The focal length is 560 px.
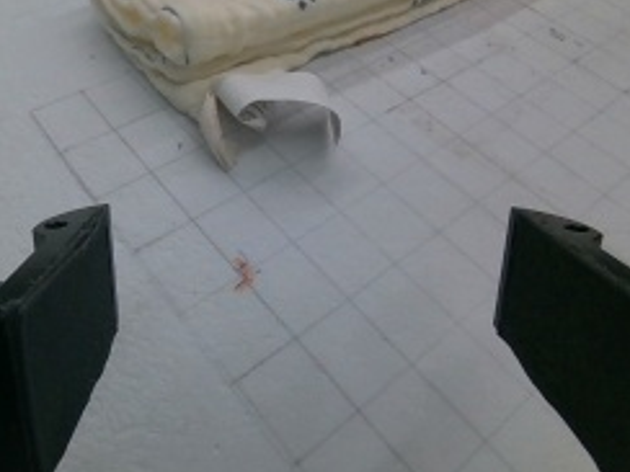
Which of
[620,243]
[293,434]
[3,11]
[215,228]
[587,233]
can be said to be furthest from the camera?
[3,11]

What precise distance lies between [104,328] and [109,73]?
0.139 metres

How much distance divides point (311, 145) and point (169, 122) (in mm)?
50

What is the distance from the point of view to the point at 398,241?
0.574ft

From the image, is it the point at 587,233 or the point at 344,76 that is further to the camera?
the point at 344,76

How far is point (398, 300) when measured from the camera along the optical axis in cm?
16.3

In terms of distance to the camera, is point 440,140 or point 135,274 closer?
point 135,274

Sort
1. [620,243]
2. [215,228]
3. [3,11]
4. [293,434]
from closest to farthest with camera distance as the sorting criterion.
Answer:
[293,434] → [215,228] → [620,243] → [3,11]

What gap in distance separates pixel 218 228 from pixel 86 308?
0.275 feet

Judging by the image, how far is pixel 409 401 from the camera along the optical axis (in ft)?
0.477

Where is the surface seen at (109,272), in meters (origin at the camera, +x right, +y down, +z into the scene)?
(-0.036, 0.006, 0.095)

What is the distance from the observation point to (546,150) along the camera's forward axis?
21.0 cm

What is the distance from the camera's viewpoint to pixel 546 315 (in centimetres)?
9.4

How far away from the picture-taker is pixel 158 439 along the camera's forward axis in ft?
0.423

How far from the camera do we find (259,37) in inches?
7.54

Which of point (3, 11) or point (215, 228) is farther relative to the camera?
point (3, 11)

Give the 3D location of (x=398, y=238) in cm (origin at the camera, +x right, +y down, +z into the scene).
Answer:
(2.5, 0.1, 17.5)

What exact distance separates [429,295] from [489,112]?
0.090m

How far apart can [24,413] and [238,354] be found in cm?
8.1

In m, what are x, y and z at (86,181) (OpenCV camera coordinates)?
(-0.072, -0.017, 0.169)

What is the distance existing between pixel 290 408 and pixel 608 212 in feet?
0.417

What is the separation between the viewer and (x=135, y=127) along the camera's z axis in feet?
0.611

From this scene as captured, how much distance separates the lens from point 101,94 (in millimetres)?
194
